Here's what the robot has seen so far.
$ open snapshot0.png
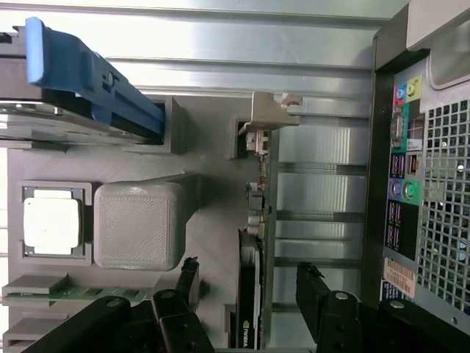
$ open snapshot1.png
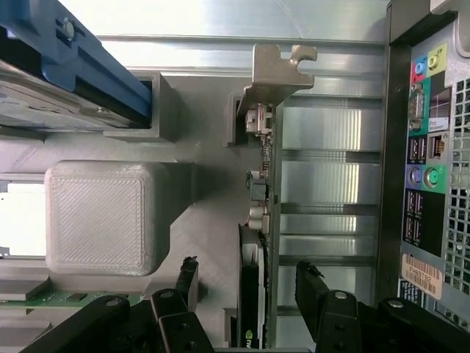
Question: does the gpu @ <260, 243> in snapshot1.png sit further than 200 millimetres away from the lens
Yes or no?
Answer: No.

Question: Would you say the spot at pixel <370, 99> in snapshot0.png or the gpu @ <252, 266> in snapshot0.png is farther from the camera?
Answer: The spot at pixel <370, 99> in snapshot0.png.

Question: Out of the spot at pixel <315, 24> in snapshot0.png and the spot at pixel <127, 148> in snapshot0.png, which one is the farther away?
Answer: The spot at pixel <315, 24> in snapshot0.png.

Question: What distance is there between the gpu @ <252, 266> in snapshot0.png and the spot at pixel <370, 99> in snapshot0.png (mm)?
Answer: Approx. 158 millimetres.

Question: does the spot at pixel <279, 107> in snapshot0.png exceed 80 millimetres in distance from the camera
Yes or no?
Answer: Yes.

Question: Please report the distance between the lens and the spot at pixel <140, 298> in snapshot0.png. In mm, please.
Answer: Approx. 218 millimetres.

